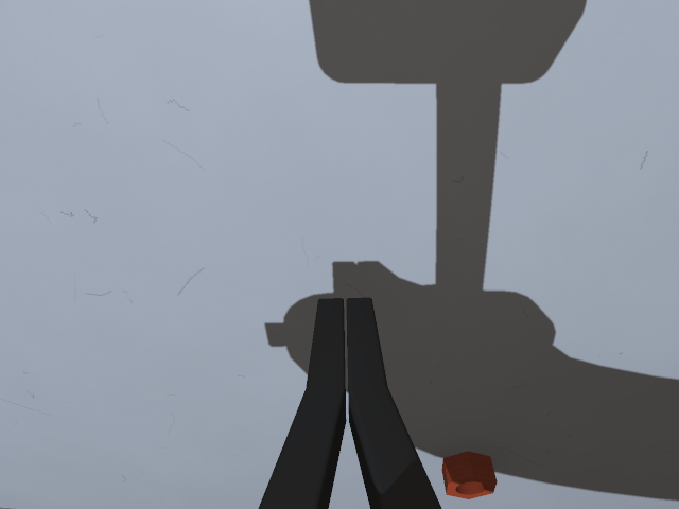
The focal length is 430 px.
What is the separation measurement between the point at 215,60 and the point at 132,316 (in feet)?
0.348

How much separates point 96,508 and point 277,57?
1.057ft

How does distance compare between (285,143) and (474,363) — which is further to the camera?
(474,363)

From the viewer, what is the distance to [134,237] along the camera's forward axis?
14.2cm

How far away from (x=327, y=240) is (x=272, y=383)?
86mm

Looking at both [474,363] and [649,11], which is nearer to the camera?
[649,11]

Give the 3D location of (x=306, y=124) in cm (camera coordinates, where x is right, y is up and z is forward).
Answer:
(-0.9, 3.5, 11.7)

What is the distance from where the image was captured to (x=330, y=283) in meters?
0.155

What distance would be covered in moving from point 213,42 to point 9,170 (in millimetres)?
75

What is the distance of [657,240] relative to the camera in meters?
0.141

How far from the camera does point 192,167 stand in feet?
0.410

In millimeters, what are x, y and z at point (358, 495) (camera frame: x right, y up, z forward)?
(12, -153, 273)

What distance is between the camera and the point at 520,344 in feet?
0.576

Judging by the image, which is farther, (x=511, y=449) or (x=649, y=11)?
(x=511, y=449)

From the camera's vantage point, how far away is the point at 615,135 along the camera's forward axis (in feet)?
0.387

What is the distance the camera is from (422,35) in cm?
10.2

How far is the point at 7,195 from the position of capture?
0.432 ft

